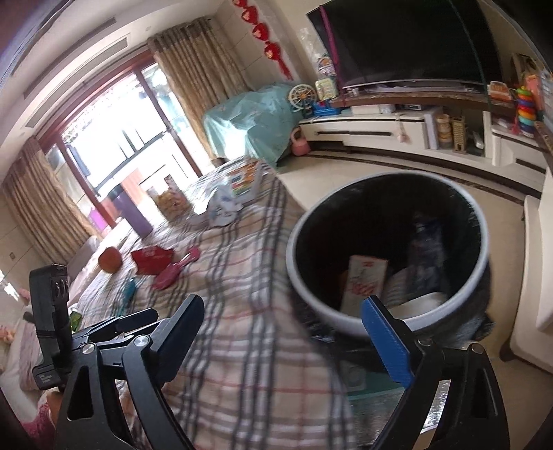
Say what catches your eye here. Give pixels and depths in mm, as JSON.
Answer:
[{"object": "trash bin", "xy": [387, 242], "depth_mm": 276}, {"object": "carton", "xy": [363, 282], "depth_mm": 256}]

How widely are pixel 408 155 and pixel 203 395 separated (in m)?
1.454

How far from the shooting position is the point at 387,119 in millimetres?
1031

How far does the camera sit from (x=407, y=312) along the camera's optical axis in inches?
6.25

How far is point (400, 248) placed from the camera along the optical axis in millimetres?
265

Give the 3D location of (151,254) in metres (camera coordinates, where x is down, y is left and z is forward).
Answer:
(0.029, 0.225, 0.322)

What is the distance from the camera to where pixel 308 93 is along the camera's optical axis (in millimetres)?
1554

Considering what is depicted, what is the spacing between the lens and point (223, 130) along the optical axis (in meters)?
1.947

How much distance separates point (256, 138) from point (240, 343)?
5.806 feet

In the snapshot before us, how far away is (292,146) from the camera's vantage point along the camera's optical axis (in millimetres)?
1850

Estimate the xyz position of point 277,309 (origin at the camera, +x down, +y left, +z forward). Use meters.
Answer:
(0.065, 0.003, 0.186)

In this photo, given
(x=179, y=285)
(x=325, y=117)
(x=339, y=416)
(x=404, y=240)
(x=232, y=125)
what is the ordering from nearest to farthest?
(x=339, y=416), (x=404, y=240), (x=179, y=285), (x=325, y=117), (x=232, y=125)

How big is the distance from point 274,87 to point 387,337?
225.9 cm

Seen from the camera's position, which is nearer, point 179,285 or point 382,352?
point 382,352

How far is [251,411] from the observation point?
12.7 cm

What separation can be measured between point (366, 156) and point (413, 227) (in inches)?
53.84

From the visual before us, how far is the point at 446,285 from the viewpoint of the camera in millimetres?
175

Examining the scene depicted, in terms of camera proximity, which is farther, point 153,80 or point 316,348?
point 153,80
